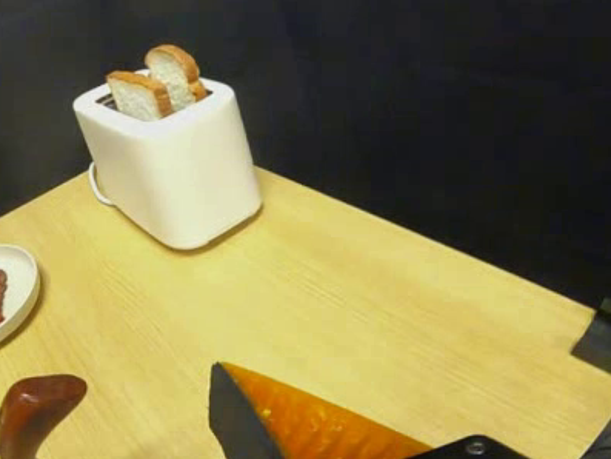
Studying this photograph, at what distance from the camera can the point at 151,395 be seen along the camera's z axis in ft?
1.177

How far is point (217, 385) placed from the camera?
0.151 m

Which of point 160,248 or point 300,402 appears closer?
point 300,402

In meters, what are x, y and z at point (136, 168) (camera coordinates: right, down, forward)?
(-0.159, -0.065, 0.441)

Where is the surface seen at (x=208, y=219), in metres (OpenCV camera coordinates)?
(-0.096, -0.011, 0.481)

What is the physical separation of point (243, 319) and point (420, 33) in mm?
573

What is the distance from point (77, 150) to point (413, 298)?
2.054 feet

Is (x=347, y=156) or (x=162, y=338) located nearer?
(x=162, y=338)

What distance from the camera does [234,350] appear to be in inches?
15.38

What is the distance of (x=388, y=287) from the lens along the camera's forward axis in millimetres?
425

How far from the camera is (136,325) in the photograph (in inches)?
16.77

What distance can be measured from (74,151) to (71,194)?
0.139 metres

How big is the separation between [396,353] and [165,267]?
0.849ft

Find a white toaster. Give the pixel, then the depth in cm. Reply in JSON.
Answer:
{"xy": [173, 160], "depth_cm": 42.3}

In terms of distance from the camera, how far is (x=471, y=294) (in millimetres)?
399

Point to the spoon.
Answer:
(26, 456)

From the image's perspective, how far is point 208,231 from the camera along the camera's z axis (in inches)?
19.25

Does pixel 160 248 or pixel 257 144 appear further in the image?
pixel 257 144

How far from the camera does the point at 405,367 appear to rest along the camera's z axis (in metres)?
0.355
